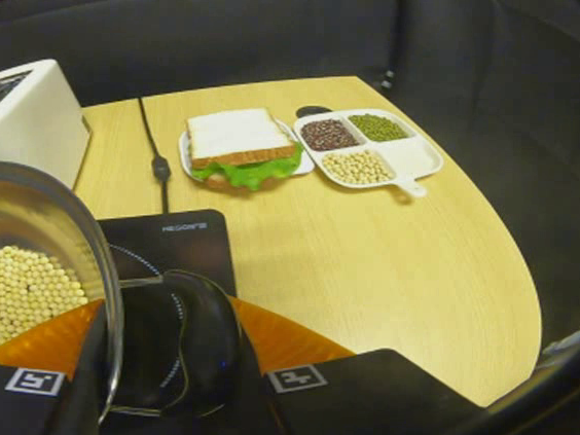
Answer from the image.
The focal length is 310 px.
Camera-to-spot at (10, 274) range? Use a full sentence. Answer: The scene depth at the spot at (10, 274) is 143mm.
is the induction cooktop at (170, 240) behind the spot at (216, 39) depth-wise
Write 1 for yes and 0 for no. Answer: 0
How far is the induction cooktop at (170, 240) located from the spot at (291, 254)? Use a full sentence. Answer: The distance from the induction cooktop at (170, 240) to the spot at (291, 254) is 105mm.
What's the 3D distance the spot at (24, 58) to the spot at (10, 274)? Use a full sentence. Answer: The spot at (24, 58) and the spot at (10, 274) are 573mm apart.
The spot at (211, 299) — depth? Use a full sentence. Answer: In camera coordinates, the spot at (211, 299) has a depth of 120mm.
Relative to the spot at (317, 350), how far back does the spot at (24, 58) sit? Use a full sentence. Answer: The distance from the camera to the spot at (24, 58) exceeds that to the spot at (317, 350) by 267mm.
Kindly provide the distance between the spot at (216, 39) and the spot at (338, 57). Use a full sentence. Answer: The spot at (216, 39) and the spot at (338, 57) sit about 307mm from each other.
